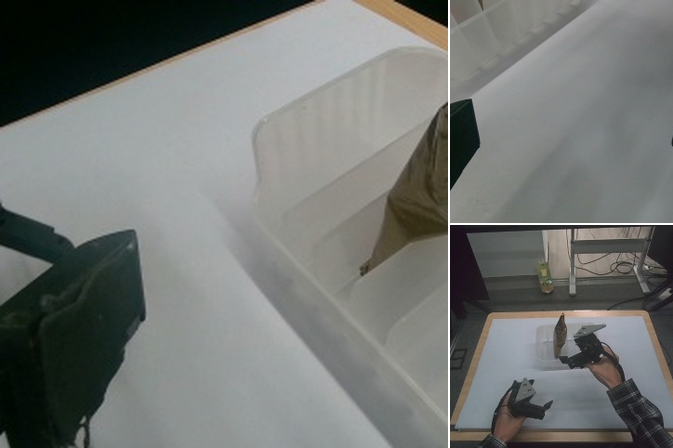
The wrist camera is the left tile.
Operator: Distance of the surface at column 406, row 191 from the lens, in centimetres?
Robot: 16.1 centimetres
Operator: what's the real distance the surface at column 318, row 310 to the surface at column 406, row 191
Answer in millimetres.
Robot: 106 millimetres
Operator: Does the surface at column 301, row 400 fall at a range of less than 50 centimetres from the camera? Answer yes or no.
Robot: yes
